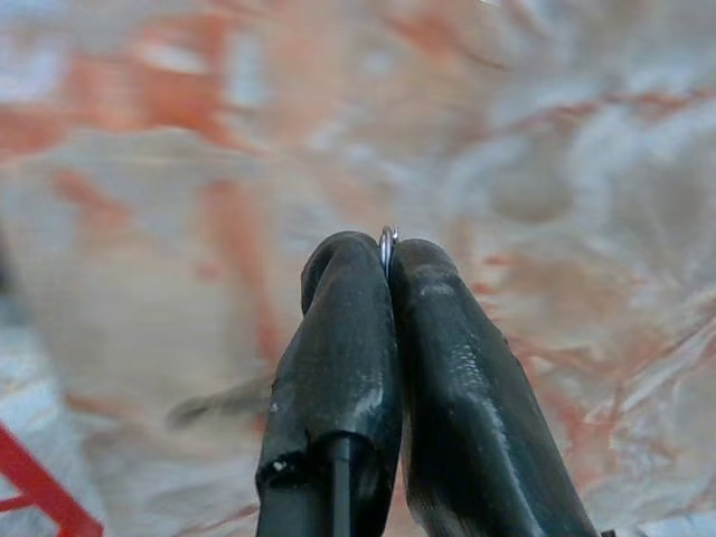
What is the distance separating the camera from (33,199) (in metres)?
0.23

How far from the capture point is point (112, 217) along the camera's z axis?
0.25 metres

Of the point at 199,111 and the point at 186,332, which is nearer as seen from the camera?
the point at 199,111

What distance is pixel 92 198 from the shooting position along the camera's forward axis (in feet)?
0.79

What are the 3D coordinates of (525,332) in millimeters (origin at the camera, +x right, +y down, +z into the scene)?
(137, 59, 366)

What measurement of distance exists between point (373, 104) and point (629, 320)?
1.004ft

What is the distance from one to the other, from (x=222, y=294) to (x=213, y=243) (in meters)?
0.04

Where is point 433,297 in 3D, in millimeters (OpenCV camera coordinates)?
(12, 6, 69)

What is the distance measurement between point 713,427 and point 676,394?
0.12m

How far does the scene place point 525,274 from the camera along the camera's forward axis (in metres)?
0.33

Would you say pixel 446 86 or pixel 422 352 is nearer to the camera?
pixel 422 352

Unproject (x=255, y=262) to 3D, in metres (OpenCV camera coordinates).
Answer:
(-0.062, 0.001, 0.279)

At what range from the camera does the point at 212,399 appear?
0.34 metres

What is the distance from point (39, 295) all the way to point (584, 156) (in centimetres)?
34.3

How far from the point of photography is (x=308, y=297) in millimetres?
91

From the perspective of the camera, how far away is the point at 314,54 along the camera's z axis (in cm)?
22.2

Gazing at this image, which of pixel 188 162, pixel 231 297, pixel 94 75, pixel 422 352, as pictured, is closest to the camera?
pixel 422 352

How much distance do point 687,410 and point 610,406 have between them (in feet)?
0.38

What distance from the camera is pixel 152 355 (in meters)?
0.30

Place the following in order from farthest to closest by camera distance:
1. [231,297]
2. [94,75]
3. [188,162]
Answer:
[231,297] > [188,162] > [94,75]

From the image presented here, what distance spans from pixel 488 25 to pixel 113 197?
0.21m

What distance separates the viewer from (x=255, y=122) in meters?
0.23

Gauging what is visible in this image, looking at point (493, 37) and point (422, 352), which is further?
point (493, 37)
